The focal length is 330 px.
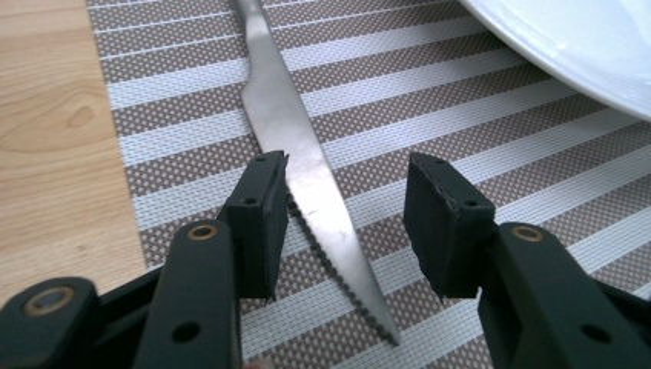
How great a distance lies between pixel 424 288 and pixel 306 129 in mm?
68

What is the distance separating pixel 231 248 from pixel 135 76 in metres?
0.091

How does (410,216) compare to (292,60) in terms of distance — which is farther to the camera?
(292,60)

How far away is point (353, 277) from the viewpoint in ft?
0.344

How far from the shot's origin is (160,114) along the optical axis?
11.6 cm

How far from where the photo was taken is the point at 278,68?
0.130 meters

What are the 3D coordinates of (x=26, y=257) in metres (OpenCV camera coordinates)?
(-0.084, 0.020, 0.093)

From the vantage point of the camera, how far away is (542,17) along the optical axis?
162mm

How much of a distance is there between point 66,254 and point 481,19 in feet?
0.488

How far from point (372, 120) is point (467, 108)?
44mm

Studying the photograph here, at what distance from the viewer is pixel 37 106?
0.362 ft

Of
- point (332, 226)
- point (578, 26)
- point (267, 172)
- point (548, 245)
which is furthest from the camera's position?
point (578, 26)

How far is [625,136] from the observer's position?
0.493 feet

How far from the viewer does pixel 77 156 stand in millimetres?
106

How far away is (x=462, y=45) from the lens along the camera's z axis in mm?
155

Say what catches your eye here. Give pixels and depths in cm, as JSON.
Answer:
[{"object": "striped placemat", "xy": [475, 145], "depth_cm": 13.4}, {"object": "table knife", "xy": [297, 145], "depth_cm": 11.8}]

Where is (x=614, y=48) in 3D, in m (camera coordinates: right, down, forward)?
(0.141, -0.066, 0.161)

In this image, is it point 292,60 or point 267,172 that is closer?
point 267,172
